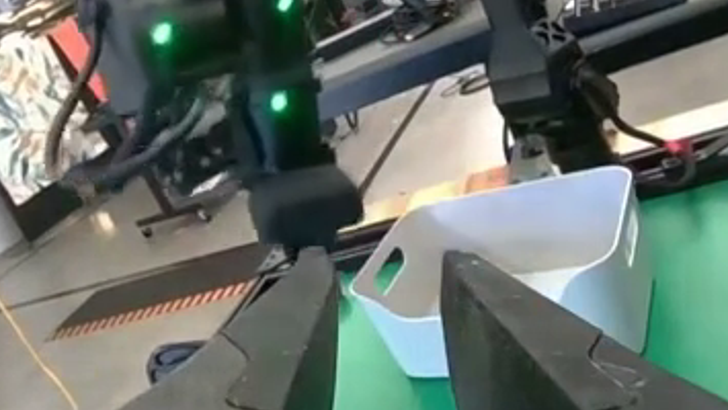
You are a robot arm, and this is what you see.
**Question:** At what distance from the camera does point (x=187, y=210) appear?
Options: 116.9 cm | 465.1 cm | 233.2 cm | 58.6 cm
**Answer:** 465.1 cm

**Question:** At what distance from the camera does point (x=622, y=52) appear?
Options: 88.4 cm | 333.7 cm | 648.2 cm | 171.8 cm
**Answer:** 88.4 cm

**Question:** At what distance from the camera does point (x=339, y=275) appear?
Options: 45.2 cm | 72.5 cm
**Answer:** 72.5 cm

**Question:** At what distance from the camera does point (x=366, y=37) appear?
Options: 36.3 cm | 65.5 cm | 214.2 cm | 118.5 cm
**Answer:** 118.5 cm

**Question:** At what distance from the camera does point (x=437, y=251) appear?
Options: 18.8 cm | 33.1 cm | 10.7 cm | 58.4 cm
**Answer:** 58.4 cm

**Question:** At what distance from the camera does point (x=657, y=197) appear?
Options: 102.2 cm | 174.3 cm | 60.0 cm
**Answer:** 60.0 cm

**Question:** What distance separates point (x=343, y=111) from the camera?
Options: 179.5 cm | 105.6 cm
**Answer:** 105.6 cm

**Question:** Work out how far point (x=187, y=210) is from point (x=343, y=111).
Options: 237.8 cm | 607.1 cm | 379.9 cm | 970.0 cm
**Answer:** 379.9 cm

